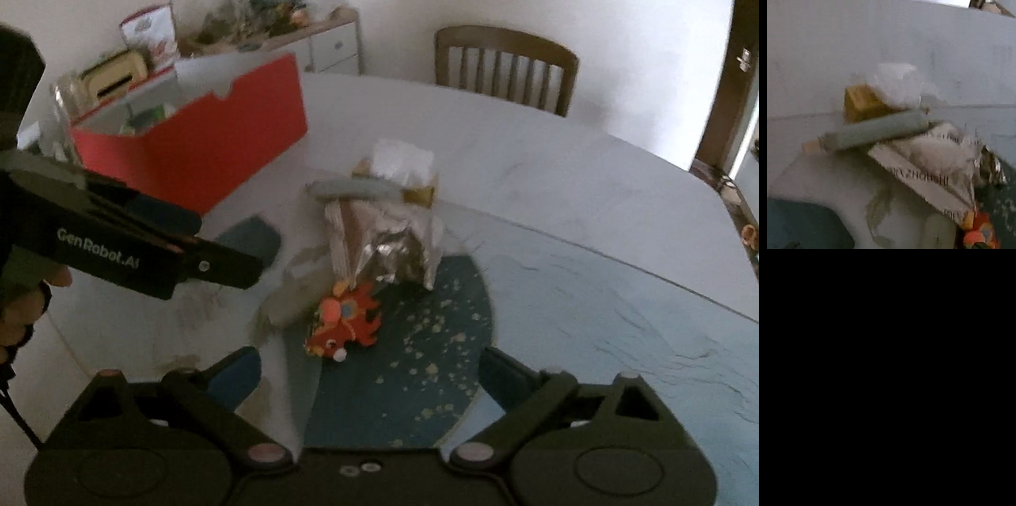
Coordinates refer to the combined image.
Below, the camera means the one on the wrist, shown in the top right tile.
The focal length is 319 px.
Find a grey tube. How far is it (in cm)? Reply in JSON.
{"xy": [874, 134], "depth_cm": 22.7}
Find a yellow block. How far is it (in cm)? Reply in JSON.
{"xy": [861, 102], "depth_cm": 25.1}
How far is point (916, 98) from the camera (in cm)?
24.6
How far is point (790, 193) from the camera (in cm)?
22.4
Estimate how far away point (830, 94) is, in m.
0.30
